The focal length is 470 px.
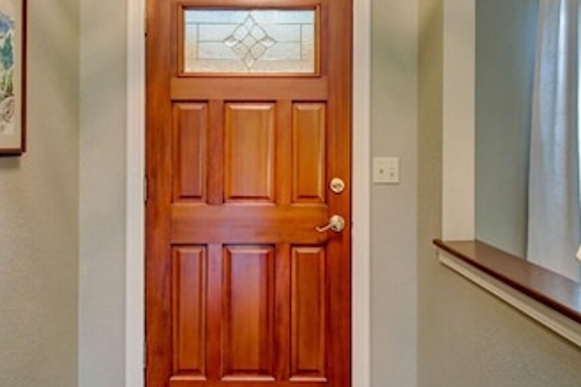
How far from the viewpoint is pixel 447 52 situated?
5.82 feet

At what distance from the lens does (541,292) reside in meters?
1.17

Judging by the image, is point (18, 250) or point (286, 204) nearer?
point (18, 250)

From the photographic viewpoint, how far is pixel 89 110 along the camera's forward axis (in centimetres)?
202

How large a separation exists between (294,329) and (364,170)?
0.76m

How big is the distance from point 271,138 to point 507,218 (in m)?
1.20

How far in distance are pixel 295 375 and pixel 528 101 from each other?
1662 mm

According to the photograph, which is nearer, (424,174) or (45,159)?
(45,159)

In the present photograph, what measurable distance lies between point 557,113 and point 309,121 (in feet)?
3.71

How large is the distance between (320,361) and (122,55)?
160 cm

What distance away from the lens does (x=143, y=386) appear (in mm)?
2136

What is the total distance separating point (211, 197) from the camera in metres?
2.08

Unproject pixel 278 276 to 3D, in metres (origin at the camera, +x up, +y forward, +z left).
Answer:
(-0.35, 2.13, 0.06)

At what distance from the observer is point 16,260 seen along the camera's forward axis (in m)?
1.53

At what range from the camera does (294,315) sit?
2.15 m

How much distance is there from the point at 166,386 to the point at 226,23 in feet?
5.28

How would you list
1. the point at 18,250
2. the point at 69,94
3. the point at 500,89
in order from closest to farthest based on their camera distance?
the point at 18,250 < the point at 69,94 < the point at 500,89

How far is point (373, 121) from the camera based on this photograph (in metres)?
2.07

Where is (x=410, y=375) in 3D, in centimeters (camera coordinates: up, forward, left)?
(-78, 218, -52)

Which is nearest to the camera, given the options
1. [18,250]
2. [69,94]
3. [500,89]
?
[18,250]

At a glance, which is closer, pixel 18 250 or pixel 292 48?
pixel 18 250

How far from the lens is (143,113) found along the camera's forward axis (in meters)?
2.03

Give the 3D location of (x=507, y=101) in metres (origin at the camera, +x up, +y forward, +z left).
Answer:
(0.45, 2.27, -1.03)
